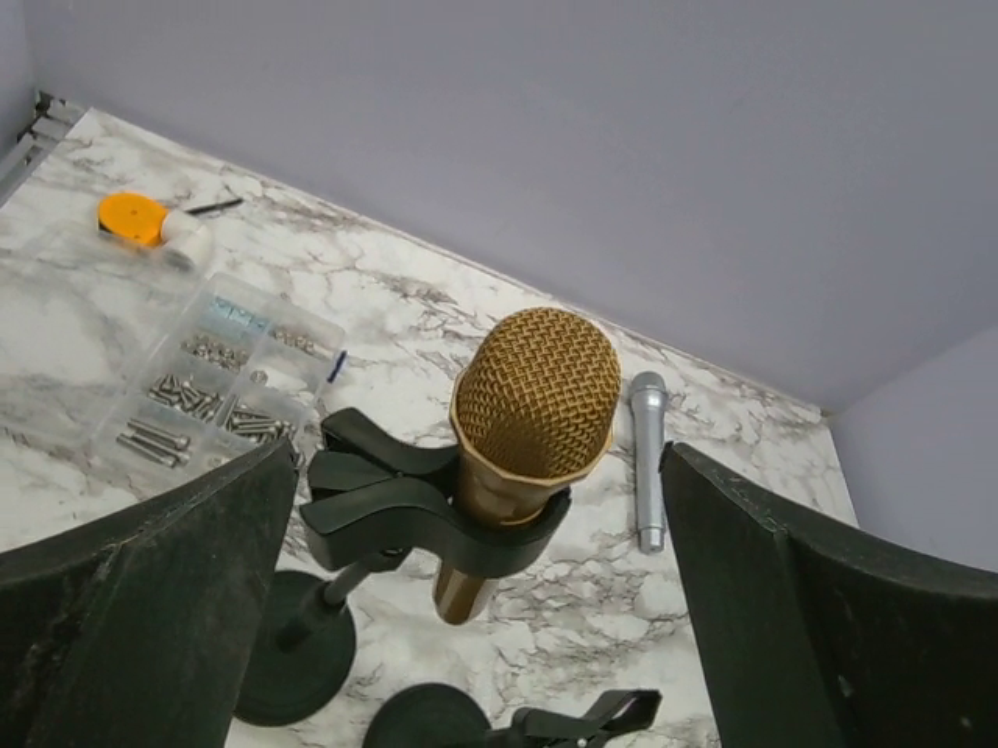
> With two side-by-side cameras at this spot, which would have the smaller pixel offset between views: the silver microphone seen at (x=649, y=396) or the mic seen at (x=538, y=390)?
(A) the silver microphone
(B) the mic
(A)
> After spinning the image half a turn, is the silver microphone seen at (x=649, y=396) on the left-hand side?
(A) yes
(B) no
(A)
